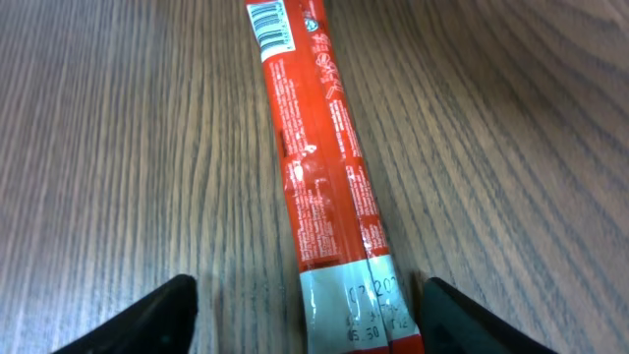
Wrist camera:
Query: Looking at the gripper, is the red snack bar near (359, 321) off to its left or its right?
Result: right
